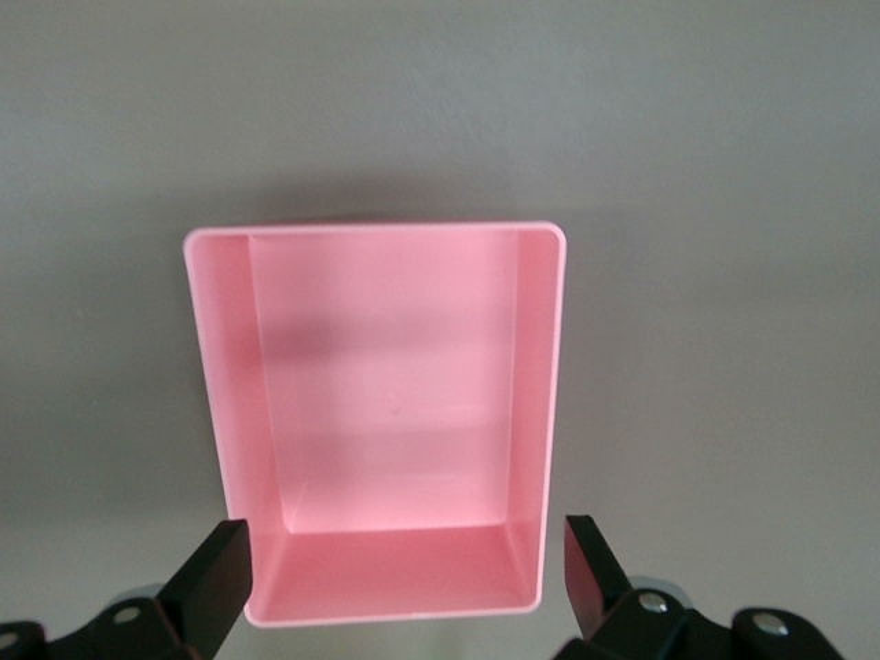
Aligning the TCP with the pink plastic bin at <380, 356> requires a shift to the left.
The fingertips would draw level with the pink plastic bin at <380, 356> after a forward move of 0.304 m.
